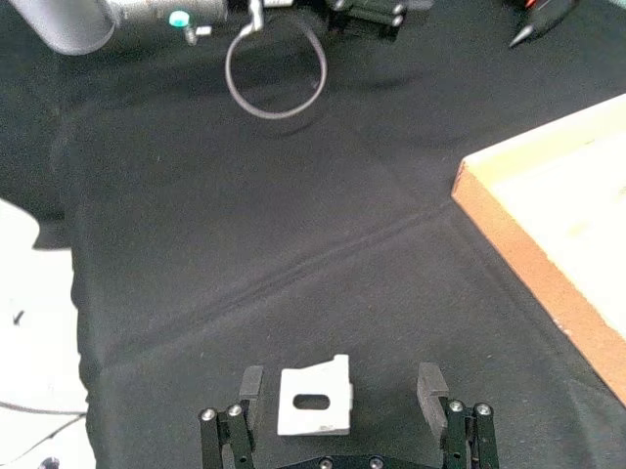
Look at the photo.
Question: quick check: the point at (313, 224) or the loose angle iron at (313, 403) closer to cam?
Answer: the loose angle iron at (313, 403)

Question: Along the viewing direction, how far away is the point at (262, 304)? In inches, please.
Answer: 10.3 inches

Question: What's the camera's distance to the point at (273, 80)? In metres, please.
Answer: 0.392 metres

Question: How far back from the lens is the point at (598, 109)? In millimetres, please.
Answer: 285 millimetres

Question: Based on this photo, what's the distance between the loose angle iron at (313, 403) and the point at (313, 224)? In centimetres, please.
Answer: 12.8 centimetres

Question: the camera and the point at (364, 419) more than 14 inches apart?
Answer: no

